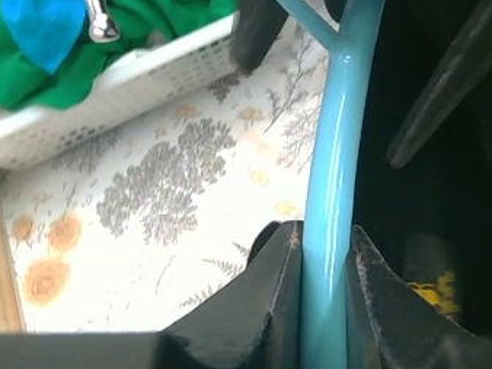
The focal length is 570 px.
To retreat from the floral-patterned table cover @ [130, 226], should a gripper at the image's centre head right or left in the picture?
A. right B. left
A. right
To put the floral-patterned table cover @ [130, 226] at the image centre by sliding the object itself, should it move right or left?
A. left B. right
B. right
Left or right: which direction should I push the white perforated plastic laundry basket @ [143, 82] to widen its gap from the photo's centre line?
A. right B. left
B. left
